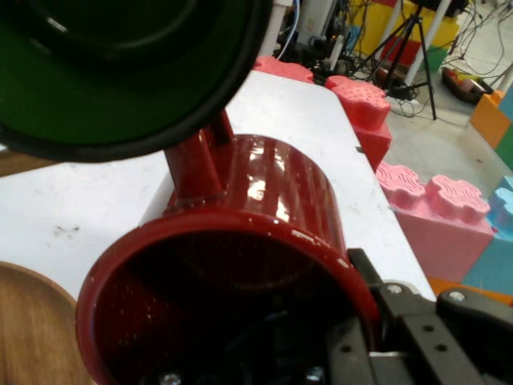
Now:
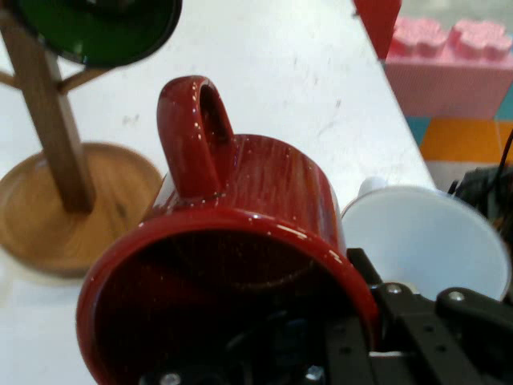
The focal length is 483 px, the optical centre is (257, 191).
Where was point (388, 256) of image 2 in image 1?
out of view
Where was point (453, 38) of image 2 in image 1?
[430, 192]
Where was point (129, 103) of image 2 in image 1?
[70, 209]
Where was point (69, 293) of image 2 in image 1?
out of view
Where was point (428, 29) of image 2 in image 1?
[406, 178]
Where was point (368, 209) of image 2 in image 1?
out of view
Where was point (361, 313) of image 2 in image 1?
on the gripper
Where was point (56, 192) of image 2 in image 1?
out of view
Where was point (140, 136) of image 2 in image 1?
[75, 263]
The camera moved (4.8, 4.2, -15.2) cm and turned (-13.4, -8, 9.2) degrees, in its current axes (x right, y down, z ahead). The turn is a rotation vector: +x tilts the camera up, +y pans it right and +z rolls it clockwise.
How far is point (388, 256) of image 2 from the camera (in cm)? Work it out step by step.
Same point in image 1: out of view, so can't triangulate
Depth by eye ≈ 35.2 cm
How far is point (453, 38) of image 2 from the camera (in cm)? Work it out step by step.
Same point in image 1: (430, 192)
Lens distortion: small
Without the rotation = (430, 192) rotated by (13.4, 8, -9.2) degrees = (507, 37)
Parallax in x = 507 - 453 = 54 px
Pixels from centre = 507 - 257 = 250 px
Depth = (focal length * move right - pixels from centre * move ahead) / parallax = (483 * 4.8 - 250 * (-15.2)) / 54 = (2318.4 - (-3800)) / 54 = 6118.4 / 54 = 113.3 cm
